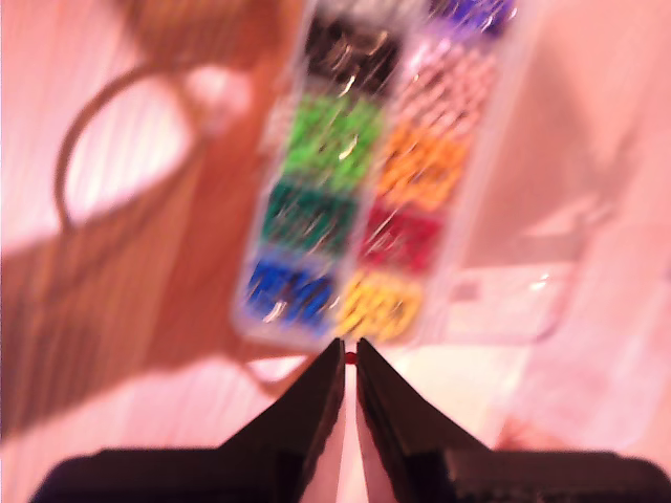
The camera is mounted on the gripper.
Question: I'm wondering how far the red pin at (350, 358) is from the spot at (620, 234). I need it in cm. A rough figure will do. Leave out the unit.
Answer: 12

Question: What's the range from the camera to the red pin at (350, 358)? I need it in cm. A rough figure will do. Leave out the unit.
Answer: 12

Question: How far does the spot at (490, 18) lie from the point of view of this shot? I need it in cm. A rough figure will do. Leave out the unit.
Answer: 15

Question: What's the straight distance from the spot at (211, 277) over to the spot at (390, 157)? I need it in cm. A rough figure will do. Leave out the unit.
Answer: 7

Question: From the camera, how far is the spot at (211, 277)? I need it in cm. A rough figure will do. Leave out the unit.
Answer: 16

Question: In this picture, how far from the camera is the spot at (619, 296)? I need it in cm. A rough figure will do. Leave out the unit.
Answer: 18

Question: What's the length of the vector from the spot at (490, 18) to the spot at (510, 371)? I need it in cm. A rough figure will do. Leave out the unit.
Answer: 13

